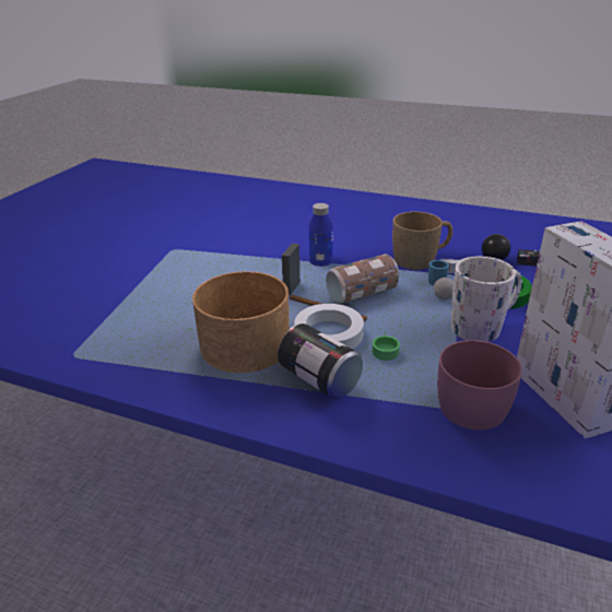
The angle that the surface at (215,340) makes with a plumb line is 1°.
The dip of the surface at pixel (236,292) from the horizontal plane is 90°.
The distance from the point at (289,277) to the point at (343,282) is 4 in.
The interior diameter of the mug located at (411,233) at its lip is 4 in.
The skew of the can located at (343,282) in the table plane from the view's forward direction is 63°.
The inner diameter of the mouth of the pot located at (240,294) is 6 in.
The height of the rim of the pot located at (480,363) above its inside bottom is 3 in.
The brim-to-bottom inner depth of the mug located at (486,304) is 4 in.
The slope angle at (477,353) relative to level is 88°.
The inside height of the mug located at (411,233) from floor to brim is 3 in.
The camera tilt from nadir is 58°.
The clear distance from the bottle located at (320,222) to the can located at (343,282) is 4 in.
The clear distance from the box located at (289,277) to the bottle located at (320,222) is 3 in.
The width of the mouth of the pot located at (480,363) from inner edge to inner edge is 4 in.
